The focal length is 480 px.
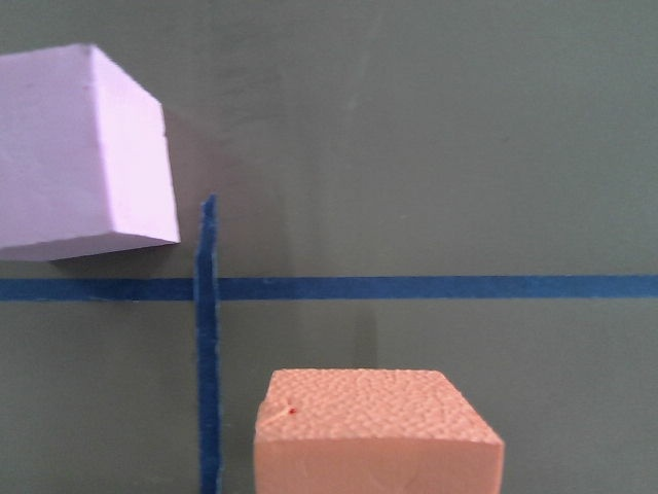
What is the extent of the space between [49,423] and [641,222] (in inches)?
10.63

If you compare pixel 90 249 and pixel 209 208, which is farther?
pixel 209 208

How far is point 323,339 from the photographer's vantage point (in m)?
0.205

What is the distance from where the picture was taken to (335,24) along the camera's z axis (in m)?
0.210

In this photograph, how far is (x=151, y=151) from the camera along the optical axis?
19.1 cm

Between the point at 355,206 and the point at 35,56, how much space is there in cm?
12.6

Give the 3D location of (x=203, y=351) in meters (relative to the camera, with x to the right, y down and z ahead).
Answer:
(-0.054, 0.044, 0.205)

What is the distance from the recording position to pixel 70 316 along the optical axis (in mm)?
206

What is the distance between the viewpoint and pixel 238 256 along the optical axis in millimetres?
207

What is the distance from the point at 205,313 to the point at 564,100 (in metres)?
0.182

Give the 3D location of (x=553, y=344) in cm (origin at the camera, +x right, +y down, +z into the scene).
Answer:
(9.7, 4.1, 20.5)

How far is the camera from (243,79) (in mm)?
209

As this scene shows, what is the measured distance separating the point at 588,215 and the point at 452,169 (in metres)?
0.062

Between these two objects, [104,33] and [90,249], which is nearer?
[90,249]

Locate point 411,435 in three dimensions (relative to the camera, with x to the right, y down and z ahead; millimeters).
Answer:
(19, 43, 110)

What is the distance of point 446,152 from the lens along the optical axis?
0.683ft

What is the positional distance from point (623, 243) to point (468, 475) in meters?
0.147

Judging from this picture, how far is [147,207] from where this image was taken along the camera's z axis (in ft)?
0.583

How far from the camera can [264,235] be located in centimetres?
20.7

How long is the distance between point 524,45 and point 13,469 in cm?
28.8

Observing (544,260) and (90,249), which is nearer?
(90,249)
